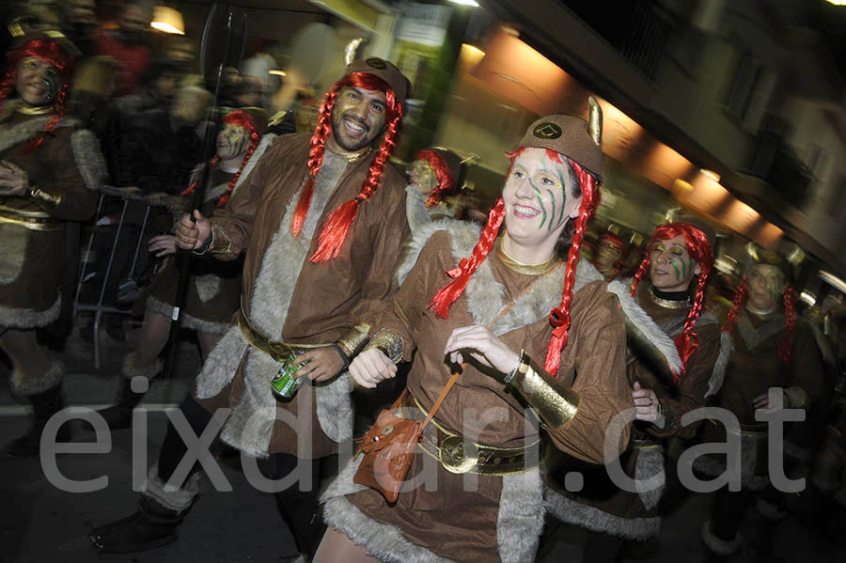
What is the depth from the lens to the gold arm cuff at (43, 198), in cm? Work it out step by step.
Edges: (28, 190), (61, 202)
Real size across the view ≈ 20.2 cm
Size in pixels = √((61 - 28)² + (202 - 190)²) = 35 px
Focal length ≈ 720 px
Depth = focal length · real size / size in pixels = 720 · 20.2 / 35 = 415.5 cm
